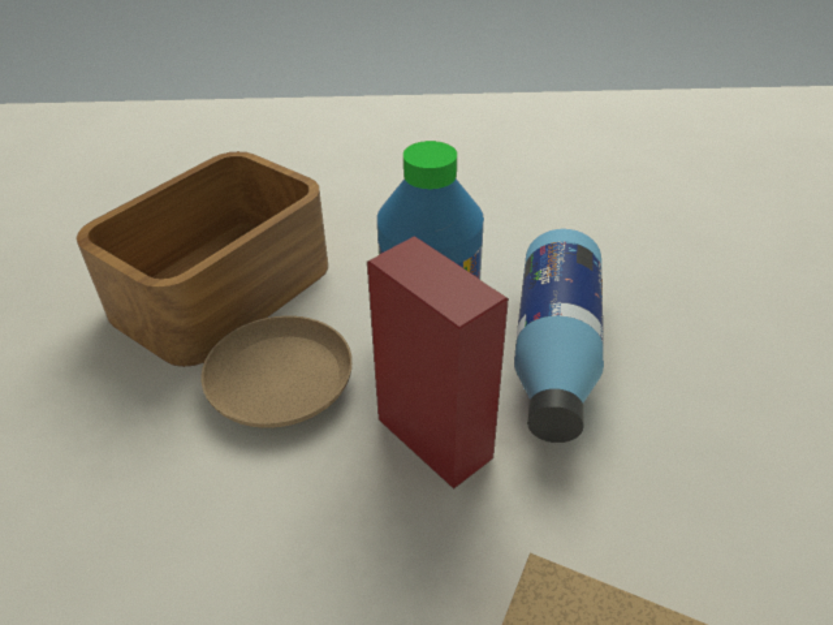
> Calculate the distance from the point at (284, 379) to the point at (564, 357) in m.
about 0.172 m
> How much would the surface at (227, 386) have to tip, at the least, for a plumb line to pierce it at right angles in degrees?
about 1°
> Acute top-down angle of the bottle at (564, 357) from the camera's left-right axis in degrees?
about 80°
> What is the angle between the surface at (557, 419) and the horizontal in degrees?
about 90°
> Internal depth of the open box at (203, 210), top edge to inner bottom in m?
about 0.060 m
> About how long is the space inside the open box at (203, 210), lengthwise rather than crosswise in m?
about 0.131 m
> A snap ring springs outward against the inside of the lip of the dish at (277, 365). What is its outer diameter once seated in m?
about 0.089 m
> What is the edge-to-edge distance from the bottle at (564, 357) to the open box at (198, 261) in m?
about 0.144 m
